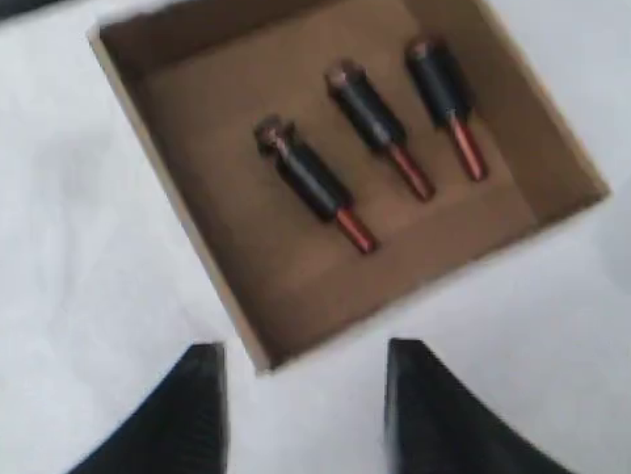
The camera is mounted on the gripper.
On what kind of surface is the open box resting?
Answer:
The box is resting on a white or pale grey surface.
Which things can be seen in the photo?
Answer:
An open cardboard box, three black and reddish cylindrical objects, and two dark gripper fingers.
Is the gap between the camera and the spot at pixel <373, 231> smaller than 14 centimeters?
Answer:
No.
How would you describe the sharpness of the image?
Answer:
The image is rather blurry, with soft edges and little fine detail.
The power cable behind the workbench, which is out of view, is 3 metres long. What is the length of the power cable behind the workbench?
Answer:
The power cable is 3 metres long.
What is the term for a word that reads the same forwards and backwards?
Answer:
A palindrome.
